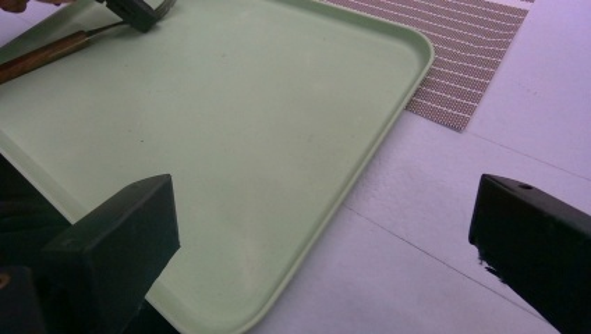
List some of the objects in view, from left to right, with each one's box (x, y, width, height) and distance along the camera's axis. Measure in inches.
- light green tray: [0, 0, 433, 333], 9.2 in
- brown woven placemat: [325, 0, 209, 131], 9.8 in

